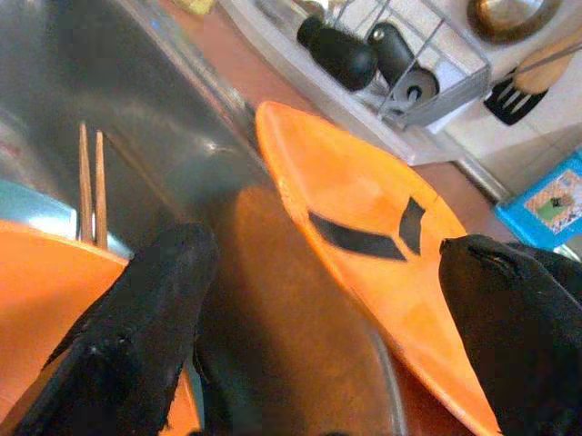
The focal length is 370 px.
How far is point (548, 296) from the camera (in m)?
0.068
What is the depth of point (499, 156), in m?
0.699
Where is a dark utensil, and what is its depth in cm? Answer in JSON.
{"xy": [342, 54], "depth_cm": 32.9}
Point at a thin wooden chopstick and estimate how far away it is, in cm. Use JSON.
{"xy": [100, 161], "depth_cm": 25.9}
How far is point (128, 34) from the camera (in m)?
0.228
